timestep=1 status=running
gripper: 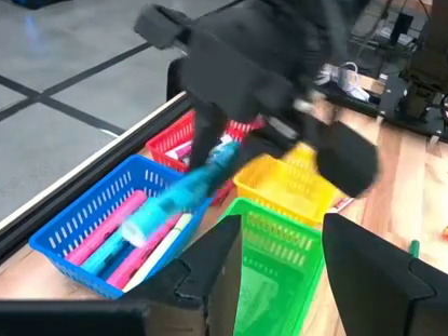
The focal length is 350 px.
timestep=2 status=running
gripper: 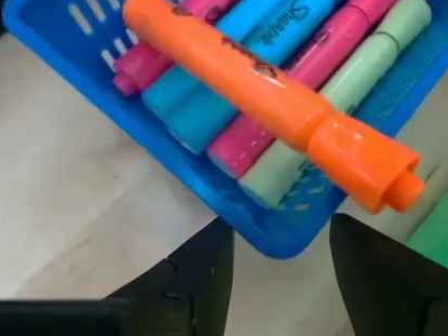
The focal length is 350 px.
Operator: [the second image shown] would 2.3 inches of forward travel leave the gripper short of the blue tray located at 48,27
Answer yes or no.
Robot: no
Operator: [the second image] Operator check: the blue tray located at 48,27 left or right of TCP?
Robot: left
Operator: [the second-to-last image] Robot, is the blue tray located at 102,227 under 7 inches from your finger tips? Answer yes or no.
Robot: no
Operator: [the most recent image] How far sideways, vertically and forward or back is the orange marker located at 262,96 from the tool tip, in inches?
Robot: 0.3 inches left / 1.6 inches up / 0.2 inches forward
